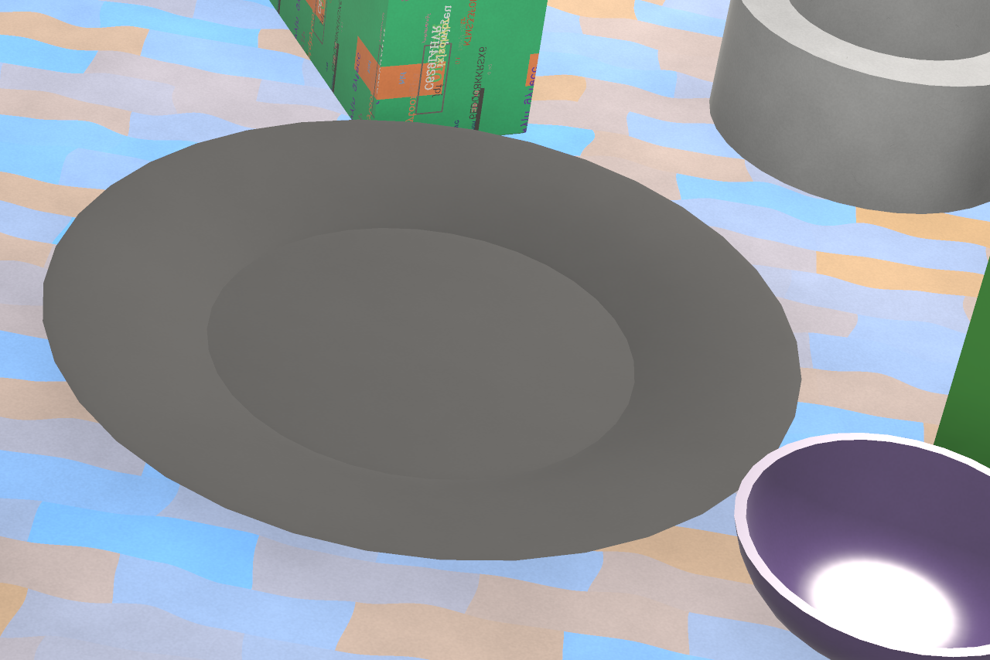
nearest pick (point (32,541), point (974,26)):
Point (32,541)
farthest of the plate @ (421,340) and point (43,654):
The plate @ (421,340)
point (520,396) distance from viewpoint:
668 millimeters
